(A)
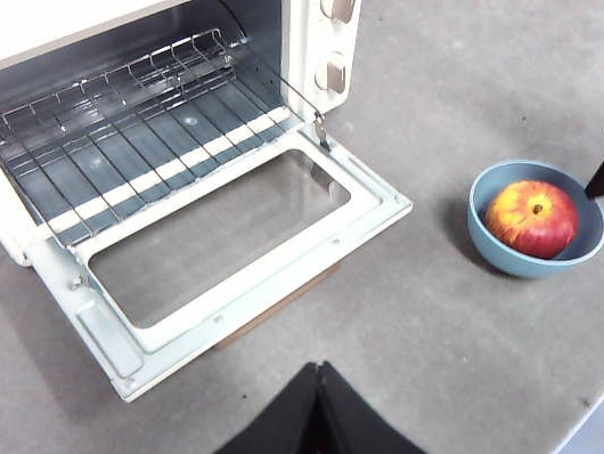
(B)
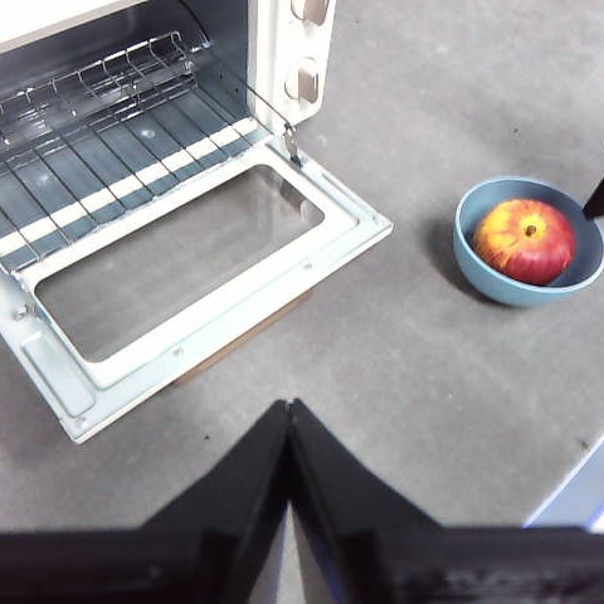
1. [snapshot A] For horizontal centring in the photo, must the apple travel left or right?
left
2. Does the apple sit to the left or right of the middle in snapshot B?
right
